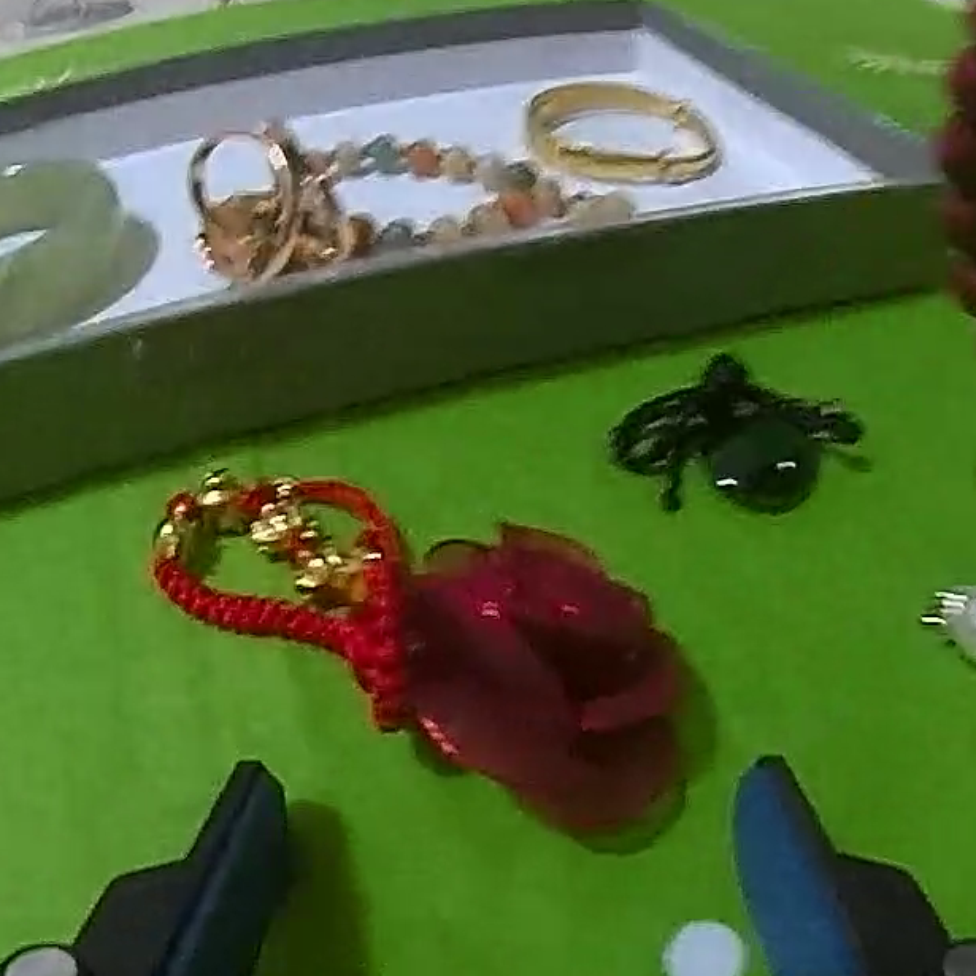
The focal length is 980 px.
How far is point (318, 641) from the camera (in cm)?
14.9
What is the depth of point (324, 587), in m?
0.15
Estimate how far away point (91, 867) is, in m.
0.12
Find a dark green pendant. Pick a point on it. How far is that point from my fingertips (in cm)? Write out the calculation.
Where the fingertips would meet: at (510, 797), depth ≈ 13.1 cm
Dark green pendant: at (767, 467), depth ≈ 17.2 cm
Forward = object depth - fingertip depth = 17.2 - 13.1 = 4.1 cm
Right of the fingertips ≈ 4.6 cm
Down from the fingertips ≈ -4.8 cm
Straight-line distance = sqrt(forward^2 + right^2 + down^2) = sqrt(4.1^2 + 4.6^2 + (-4.8)^2) = 7.8 cm
